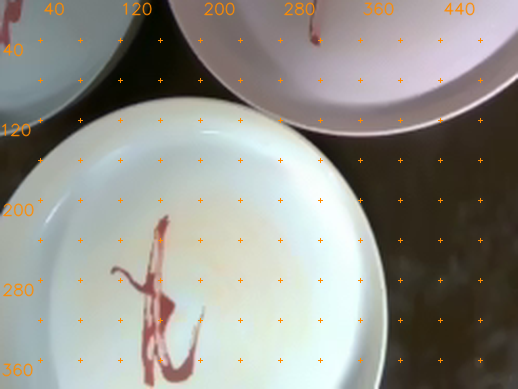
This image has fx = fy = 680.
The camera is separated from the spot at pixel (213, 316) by 29.5 centimeters.
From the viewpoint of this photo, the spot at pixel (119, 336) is 31.0 centimeters away.
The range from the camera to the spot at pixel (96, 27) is 33.1 centimeters.
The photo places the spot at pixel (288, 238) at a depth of 28.7 centimeters.
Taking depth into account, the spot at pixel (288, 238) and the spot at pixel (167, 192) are 6.0 centimeters apart.
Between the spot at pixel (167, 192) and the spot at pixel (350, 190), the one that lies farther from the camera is the spot at pixel (167, 192).
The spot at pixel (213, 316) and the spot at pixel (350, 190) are 8.4 centimeters apart.
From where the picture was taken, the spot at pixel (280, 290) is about 28.6 centimeters away.
